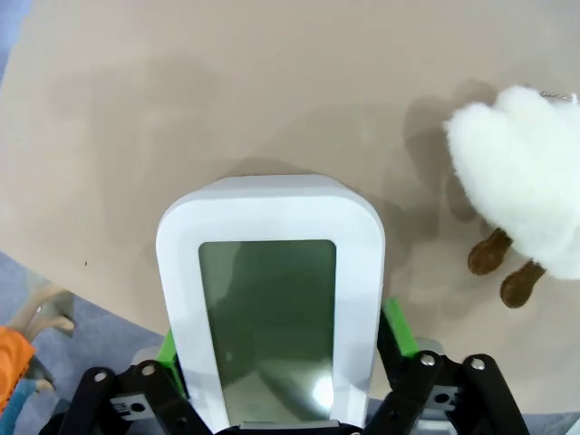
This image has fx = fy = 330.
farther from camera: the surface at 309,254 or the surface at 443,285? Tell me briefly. the surface at 443,285
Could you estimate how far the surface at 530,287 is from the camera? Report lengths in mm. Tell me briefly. 116 mm or so.
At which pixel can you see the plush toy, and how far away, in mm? 525,180, 95 mm
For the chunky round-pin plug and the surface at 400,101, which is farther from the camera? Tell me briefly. This image doesn't seem to have a chunky round-pin plug in it.
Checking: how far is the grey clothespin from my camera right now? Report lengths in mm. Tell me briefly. I don't see any grey clothespin in this image.
